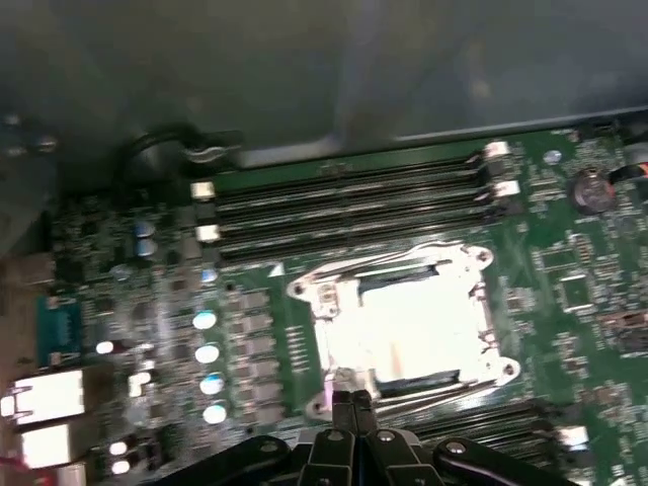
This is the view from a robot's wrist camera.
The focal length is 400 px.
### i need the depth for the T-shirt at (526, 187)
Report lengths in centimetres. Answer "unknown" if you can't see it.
unknown

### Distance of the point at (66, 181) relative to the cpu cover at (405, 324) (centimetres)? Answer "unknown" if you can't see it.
around 16.9 cm

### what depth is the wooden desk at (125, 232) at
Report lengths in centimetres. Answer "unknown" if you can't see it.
unknown

